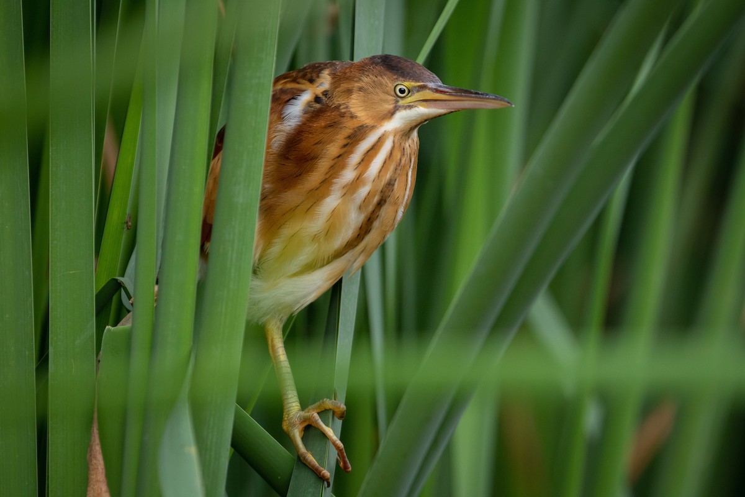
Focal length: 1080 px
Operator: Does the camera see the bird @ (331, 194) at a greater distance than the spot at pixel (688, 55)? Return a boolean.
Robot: True
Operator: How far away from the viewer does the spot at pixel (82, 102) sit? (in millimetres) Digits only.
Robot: 312
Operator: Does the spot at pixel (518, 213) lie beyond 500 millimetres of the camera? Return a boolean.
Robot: False
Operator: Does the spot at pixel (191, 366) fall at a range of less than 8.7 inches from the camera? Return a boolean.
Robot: False
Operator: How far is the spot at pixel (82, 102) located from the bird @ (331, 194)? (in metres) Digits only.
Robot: 0.163
